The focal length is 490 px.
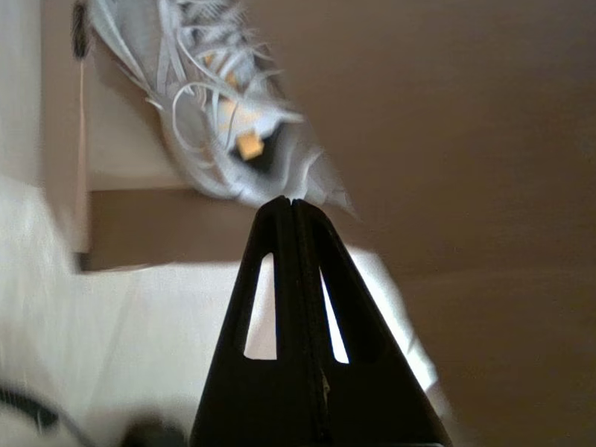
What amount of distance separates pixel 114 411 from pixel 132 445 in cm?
5.3

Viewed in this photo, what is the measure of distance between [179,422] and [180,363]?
0.114m

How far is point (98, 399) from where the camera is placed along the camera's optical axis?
579mm

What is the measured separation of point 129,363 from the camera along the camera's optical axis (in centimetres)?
58.1

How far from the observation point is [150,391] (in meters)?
0.623

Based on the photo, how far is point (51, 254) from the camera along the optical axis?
17.71 inches

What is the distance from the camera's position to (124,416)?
617mm

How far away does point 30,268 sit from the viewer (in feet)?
1.458

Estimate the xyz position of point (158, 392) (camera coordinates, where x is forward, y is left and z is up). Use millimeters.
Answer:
(635, 191, -229)

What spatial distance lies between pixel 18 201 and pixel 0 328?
0.474 ft

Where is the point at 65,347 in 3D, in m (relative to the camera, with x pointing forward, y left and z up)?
(0.514, 0.261, -0.139)

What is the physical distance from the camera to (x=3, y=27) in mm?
341

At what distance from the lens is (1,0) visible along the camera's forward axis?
13.11 inches

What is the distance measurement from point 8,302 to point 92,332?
0.339ft
